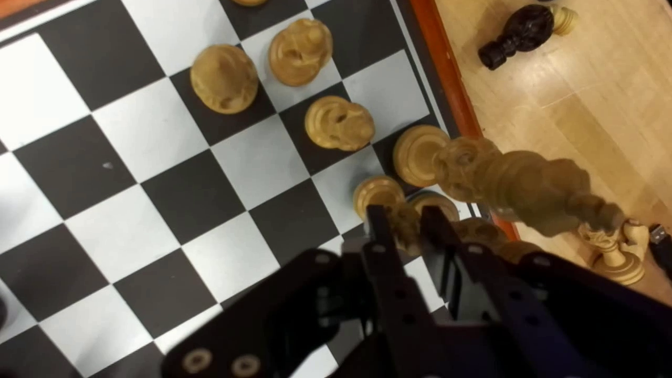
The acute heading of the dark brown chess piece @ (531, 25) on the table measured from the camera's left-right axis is 24 deg.
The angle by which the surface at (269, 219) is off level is 0 deg.
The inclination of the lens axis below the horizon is 72 deg.
